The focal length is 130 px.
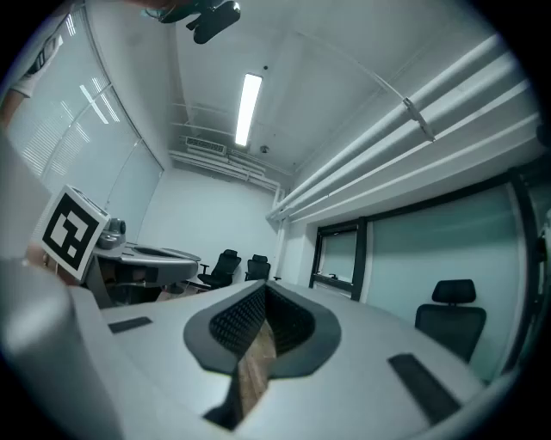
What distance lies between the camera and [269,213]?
2.938 m

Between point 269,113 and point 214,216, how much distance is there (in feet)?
7.755

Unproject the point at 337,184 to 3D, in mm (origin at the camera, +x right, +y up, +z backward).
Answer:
(733, 390, -1305)

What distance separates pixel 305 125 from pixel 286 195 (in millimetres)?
1683

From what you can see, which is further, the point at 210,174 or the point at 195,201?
the point at 210,174

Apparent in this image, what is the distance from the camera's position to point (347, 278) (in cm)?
153.1

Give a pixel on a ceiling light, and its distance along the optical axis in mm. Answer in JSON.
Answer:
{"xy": [247, 107], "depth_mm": 1344}

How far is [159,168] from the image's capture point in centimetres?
218.5

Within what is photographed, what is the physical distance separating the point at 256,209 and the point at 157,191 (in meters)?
2.453

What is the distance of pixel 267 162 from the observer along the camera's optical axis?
2949mm

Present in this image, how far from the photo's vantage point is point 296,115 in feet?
5.914

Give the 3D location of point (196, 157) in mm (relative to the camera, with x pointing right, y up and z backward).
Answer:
(-1609, 1350, -2431)

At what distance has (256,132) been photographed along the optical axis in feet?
7.316

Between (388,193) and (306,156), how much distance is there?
79.11 inches

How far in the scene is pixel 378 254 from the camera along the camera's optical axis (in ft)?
3.972

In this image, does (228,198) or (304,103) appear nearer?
(304,103)

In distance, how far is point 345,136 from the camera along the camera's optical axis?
5.336 ft

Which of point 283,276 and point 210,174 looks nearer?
point 283,276
